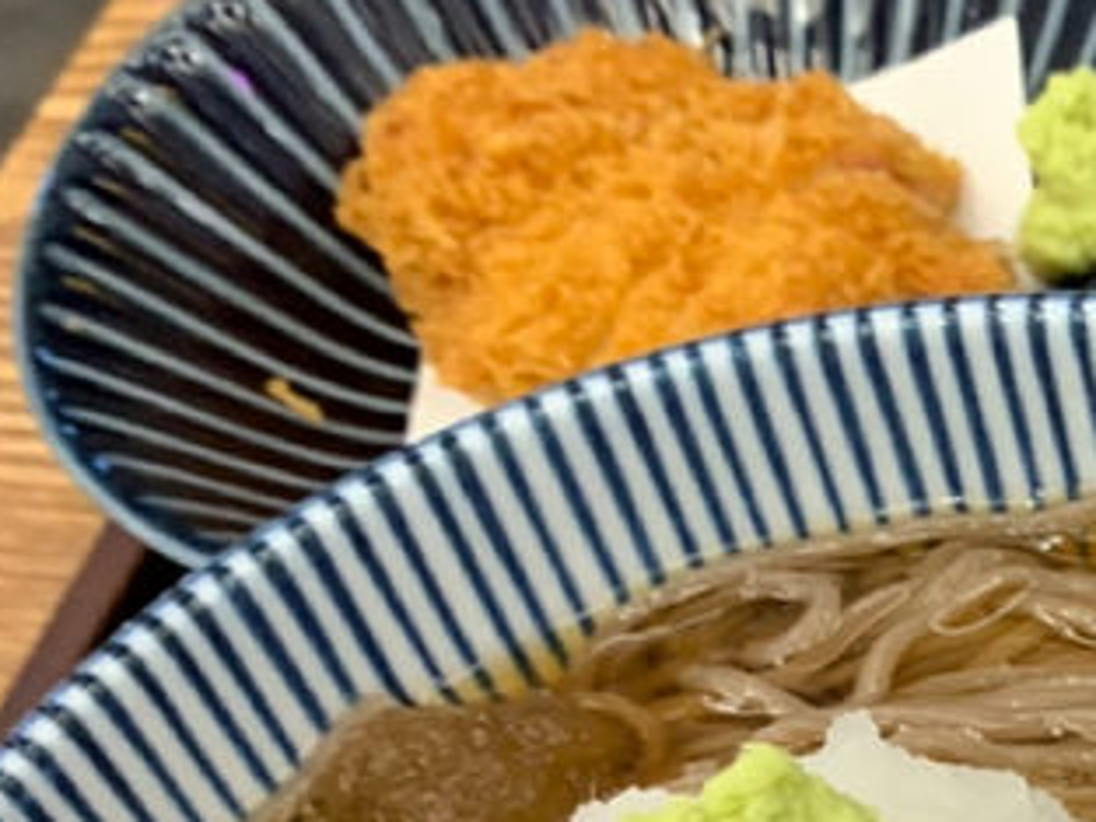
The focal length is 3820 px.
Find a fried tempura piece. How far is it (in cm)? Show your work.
Pixel: (642, 208)
Edge pixels: (341, 208), (999, 250)
Size in the image = √((999 − 341)² + (250 − 208)²) = 659 px
Real size ≈ 8.8 cm
Depth = focal length × real size ÷ size in the image = 3820 × 8.8 ÷ 659 = 51.0 cm
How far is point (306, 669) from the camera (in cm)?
39.8
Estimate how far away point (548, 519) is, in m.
0.41
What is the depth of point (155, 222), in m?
0.52
